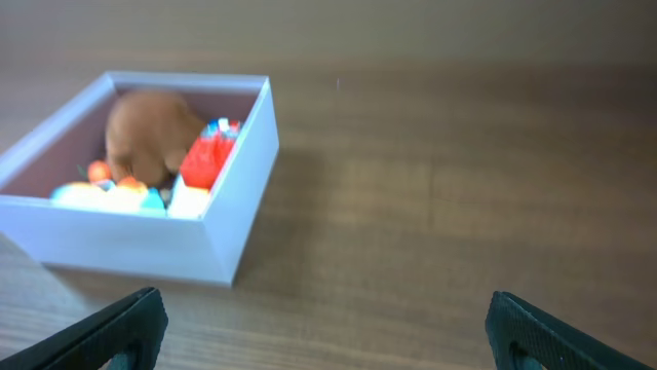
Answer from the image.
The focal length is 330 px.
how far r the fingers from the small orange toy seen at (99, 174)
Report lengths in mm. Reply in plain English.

315 millimetres from the fingertips.

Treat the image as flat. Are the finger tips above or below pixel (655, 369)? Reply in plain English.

The finger tips appear above pixel (655, 369) in the image.

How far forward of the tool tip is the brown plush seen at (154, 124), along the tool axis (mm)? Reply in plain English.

Something like 241 millimetres.

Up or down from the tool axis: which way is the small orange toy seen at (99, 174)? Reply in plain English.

Move the gripper down.

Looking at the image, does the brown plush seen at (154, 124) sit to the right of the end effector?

no

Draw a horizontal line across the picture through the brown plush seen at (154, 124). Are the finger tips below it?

Yes.

